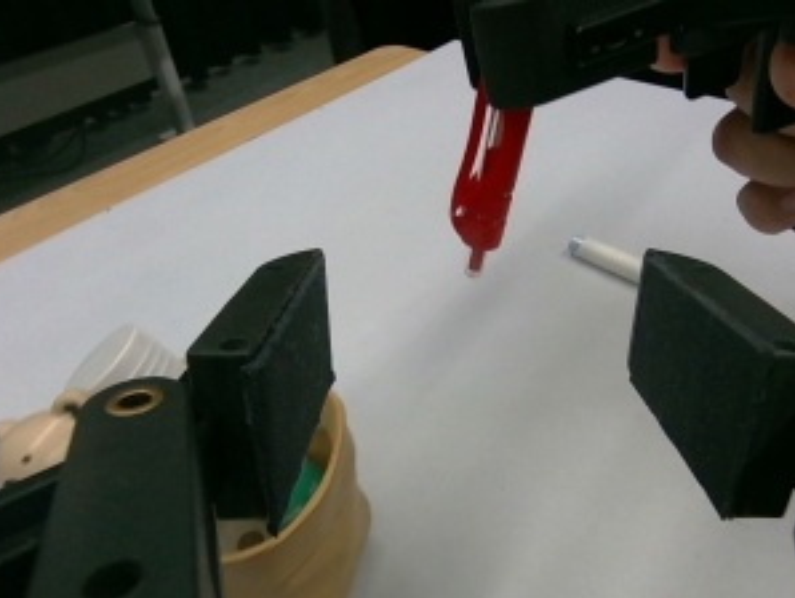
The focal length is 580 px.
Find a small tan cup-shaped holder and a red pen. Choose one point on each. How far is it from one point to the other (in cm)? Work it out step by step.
Small tan cup-shaped holder: at (286, 572), depth ≈ 15.0 cm
Red pen: at (478, 196), depth ≈ 15.4 cm
Difference across the image ≈ 11.1 cm
Depth difference = 15.4 - 15.0 = 0.4 cm
Total distance = √(difference across the image² + depth difference²) = √(11.1² + 0.4²) = 11.1 cm
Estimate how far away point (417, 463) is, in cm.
24.3
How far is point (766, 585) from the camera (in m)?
0.201
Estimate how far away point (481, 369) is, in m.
0.279
